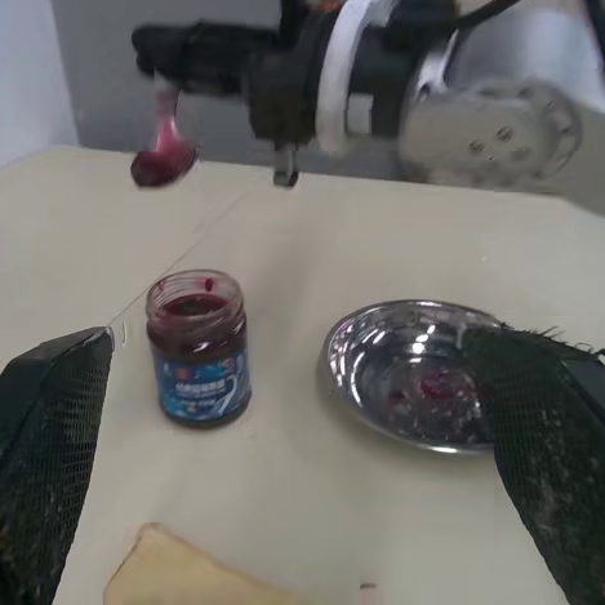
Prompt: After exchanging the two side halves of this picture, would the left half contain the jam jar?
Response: no

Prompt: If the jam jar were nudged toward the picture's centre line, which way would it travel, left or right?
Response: right

